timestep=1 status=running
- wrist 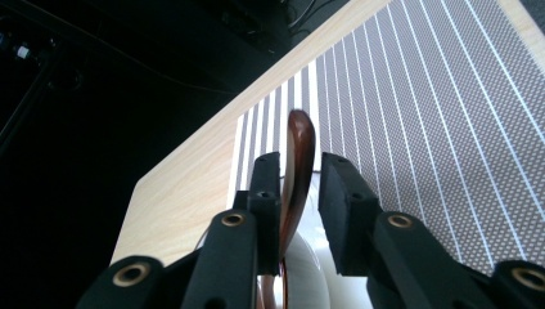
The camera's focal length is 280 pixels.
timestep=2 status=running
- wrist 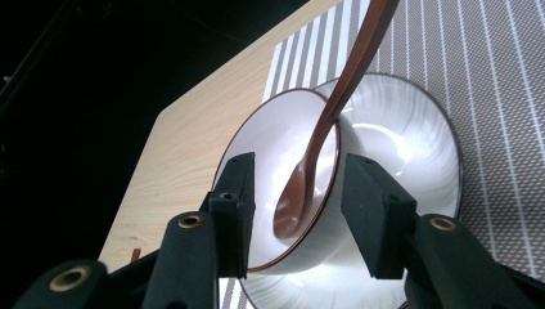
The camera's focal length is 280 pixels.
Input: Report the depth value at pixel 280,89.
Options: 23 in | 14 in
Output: 14 in
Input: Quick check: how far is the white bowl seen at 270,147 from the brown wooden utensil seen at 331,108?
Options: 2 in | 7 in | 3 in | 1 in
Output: 3 in
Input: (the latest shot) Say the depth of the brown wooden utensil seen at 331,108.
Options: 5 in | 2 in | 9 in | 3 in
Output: 5 in
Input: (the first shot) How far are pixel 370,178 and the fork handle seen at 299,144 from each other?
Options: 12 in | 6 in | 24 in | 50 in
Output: 6 in
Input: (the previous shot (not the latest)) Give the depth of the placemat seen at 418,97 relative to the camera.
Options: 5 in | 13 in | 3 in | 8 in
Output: 8 in
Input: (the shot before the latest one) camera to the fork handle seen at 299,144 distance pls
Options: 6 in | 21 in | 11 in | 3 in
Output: 3 in
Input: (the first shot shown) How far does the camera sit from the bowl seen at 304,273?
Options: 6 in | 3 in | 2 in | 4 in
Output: 6 in
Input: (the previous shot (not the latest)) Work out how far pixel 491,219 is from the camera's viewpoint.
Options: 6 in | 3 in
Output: 6 in
